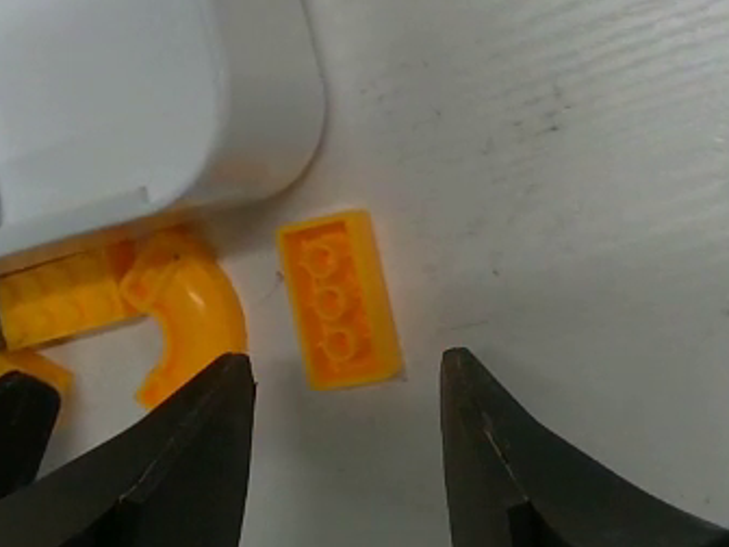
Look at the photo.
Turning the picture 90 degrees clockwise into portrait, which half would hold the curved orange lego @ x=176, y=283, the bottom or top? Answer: top
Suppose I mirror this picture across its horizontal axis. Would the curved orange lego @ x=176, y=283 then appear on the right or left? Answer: left
